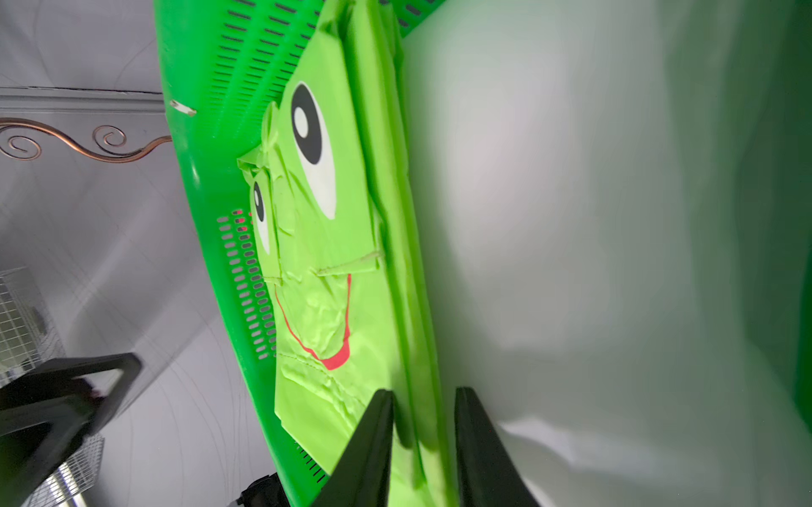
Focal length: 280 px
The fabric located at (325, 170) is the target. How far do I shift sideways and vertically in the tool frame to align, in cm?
In gripper coordinates, pointing the fingers straight at the fabric located at (325, 170) calls for a shift of 3.8 cm left and 6.4 cm up.
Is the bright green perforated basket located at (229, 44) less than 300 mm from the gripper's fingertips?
Yes.
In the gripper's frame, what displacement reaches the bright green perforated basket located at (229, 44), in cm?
Go 8.6 cm left, 10.7 cm up and 8.8 cm forward.
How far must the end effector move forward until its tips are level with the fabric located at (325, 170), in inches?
The fabric located at (325, 170) is 2.0 in ahead.
